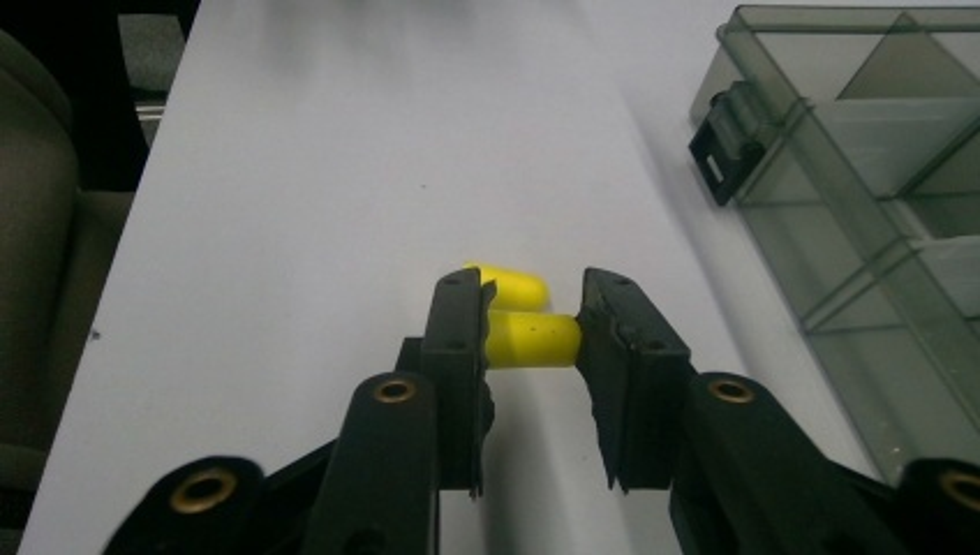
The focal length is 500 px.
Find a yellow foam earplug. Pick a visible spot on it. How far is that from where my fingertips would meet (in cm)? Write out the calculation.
Where the fingertips would meet: pixel (528, 316), depth ≈ 11.2 cm
Yellow foam earplug: pixel (532, 341), depth ≈ 9.6 cm
Ahead = object depth - fingertip depth = 9.6 - 11.2 = -1.6 cm
Right of the fingertips ≈ -0.1 cm
Down from the fingertips ≈ 0.4 cm
Straight-line distance = sqrt(ahead^2 + right^2 + down^2) = sqrt((-1.6)^2 + (-0.1)^2 + 0.4^2) = 1.7 cm
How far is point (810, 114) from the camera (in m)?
0.13
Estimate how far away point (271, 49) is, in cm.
20.5
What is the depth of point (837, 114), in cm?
13.9
